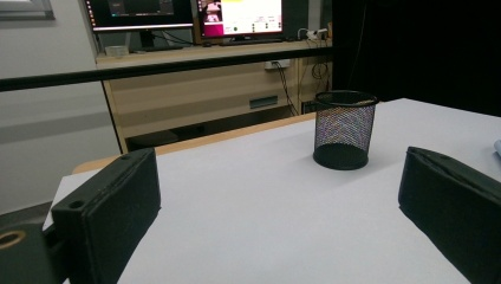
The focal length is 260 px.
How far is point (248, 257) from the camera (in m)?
0.235
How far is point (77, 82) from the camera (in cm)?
94.8
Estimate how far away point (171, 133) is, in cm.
199.3
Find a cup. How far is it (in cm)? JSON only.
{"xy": [345, 107], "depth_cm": 33.0}
